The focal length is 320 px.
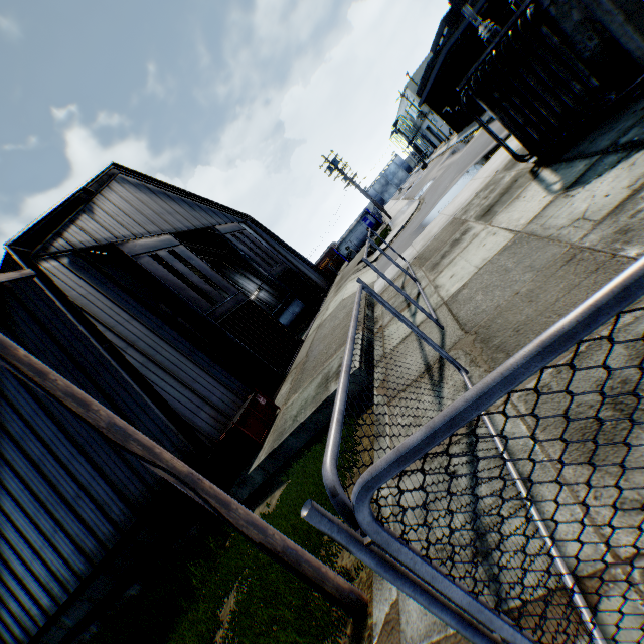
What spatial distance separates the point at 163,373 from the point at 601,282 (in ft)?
40.9

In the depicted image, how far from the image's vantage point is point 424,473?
3.48ft

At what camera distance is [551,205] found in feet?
20.9

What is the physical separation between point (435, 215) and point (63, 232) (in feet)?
57.1

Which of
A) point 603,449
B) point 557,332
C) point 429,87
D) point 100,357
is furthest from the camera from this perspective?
point 429,87

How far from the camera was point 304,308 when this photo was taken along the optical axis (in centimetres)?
3316

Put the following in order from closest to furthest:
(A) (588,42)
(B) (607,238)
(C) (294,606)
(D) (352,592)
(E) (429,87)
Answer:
1. (D) (352,592)
2. (B) (607,238)
3. (C) (294,606)
4. (A) (588,42)
5. (E) (429,87)

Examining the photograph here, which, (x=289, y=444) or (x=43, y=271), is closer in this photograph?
(x=289, y=444)

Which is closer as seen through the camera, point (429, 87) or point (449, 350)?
point (449, 350)

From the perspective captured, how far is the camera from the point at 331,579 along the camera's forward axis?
3.69m

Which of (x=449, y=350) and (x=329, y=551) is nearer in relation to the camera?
(x=329, y=551)

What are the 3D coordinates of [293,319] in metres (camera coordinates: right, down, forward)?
(-3.01, -0.26, 33.78)

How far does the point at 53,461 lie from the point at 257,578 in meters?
11.7

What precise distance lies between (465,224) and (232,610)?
37.6ft

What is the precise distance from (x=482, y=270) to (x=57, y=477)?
16.9m

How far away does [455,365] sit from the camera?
15.6ft

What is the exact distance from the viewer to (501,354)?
4543 millimetres

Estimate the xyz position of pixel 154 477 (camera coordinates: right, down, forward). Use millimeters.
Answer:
(-5744, 5330, 11039)

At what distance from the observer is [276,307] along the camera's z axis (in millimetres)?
37375

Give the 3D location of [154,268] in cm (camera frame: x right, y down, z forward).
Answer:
(-831, -267, 1597)

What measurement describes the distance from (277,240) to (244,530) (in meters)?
32.1

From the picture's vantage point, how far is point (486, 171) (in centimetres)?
1310

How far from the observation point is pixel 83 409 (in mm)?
3297
